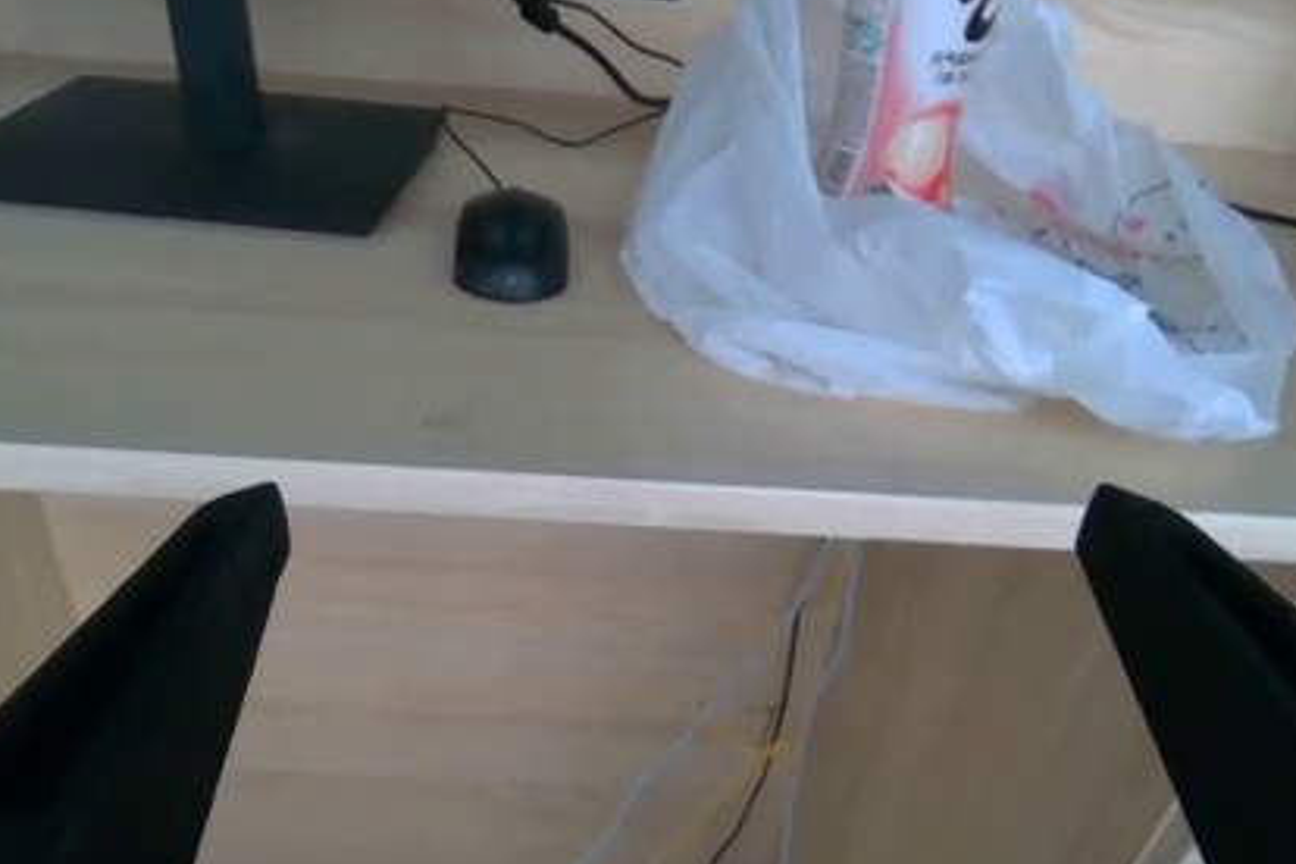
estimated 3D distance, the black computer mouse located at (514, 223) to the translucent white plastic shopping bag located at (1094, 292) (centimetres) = 24.4
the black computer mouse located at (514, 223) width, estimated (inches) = 1.9
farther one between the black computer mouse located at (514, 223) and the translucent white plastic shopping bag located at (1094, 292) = black computer mouse
